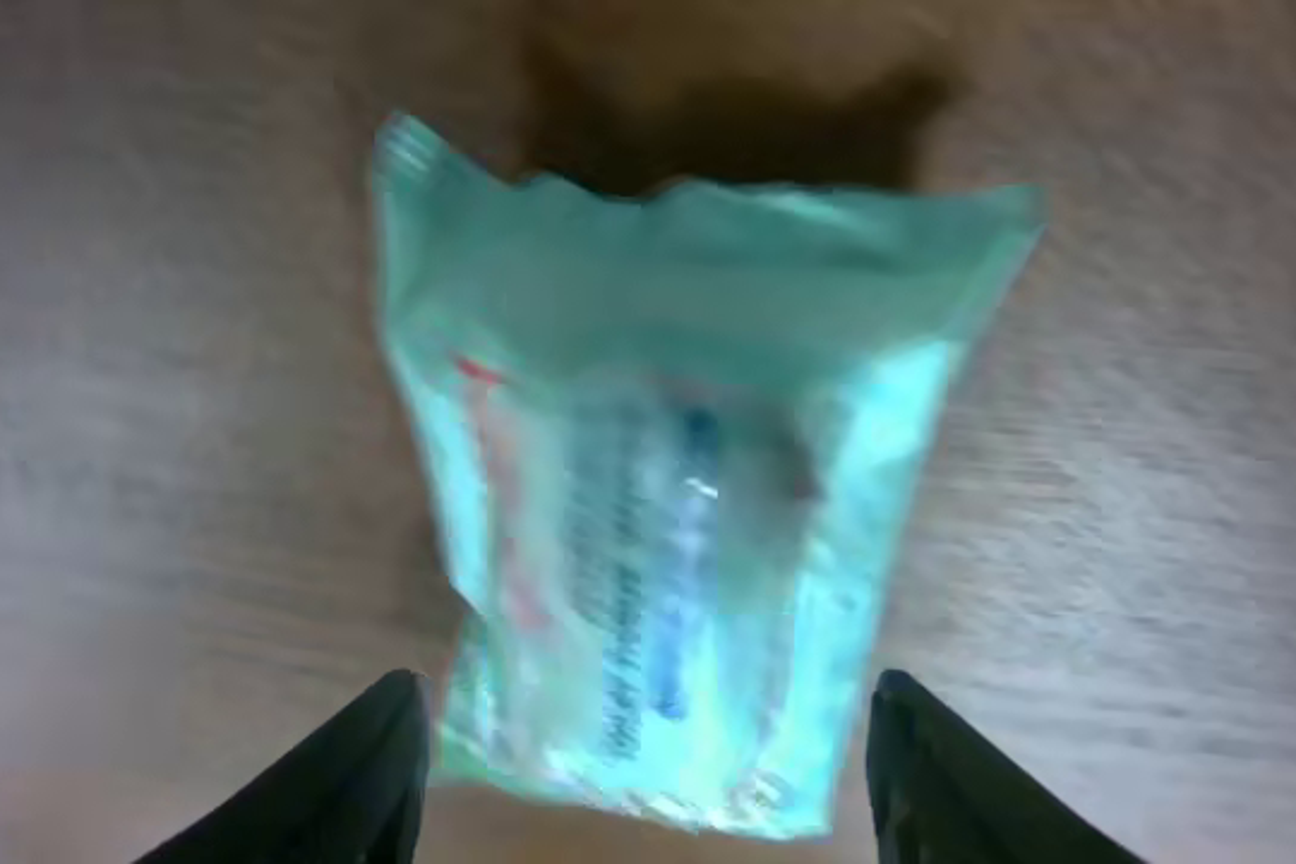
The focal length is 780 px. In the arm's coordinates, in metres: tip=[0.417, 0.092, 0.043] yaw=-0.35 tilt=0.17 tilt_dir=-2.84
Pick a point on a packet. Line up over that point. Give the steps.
Packet: pixel (678, 529)
Where the gripper would land: (642, 658)
Gap right in the picture ≈ 0.003 m
Gap up in the picture ≈ 0.020 m
Picture right, in the arm's axes = (cos(yaw), sin(yaw)) = (cos(-0.35), sin(-0.35)) = (0.939, -0.343)
Picture up, in the arm's axes = (-sin(yaw), cos(yaw)) = (0.343, 0.939)
Move = gap right × picture right + gap up × picture up = 0.003 × (0.939, -0.343) + 0.020 × (0.343, 0.939) = (0.010, 0.018) m
Target = tip + move = (0.417, 0.092) + (0.010, 0.018) = (0.427, 0.110) m
Distance to move = √(0.010² + 0.018²) = 0.021 m
Lined up to begin with (within 0.02 m)? 0.021 ≥ 0.02, so no
